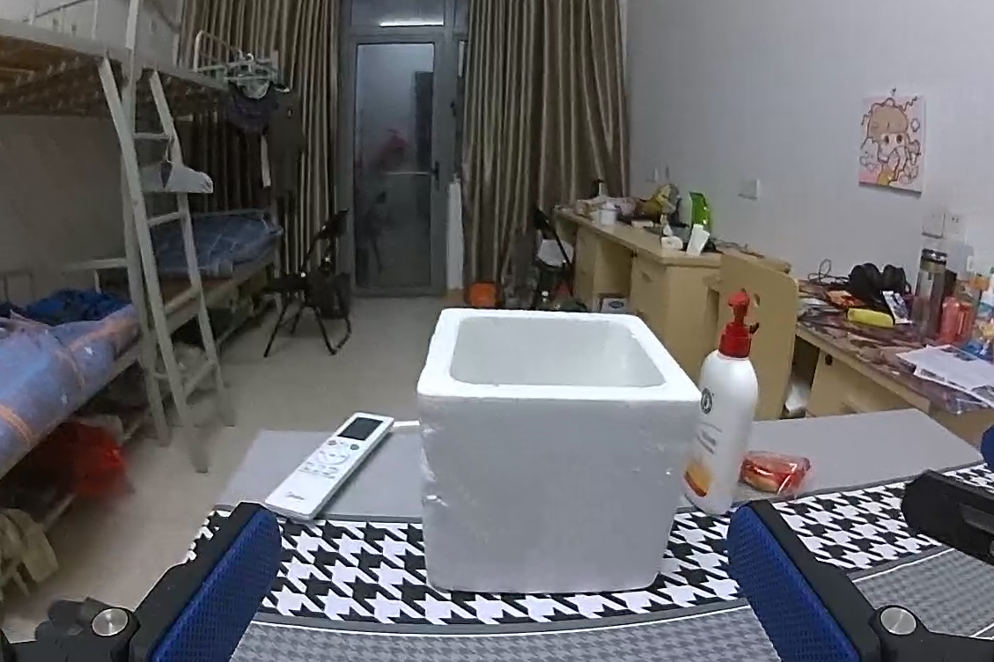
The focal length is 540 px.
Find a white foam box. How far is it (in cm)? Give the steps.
Pixel: (554, 420)
Edge pixels: (423, 449), (685, 456)
Apparent size = √((685 − 423)² + (456 − 449)²) = 262 px
Physical size ≈ 16.4 cm
Depth = focal length × physical size / apparent size = 540 × 16.4 / 262 = 33.8 cm
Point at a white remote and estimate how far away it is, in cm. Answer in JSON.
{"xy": [314, 483], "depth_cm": 45.4}
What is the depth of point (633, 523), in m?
0.343
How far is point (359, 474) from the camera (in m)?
0.504
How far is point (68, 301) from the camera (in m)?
1.417
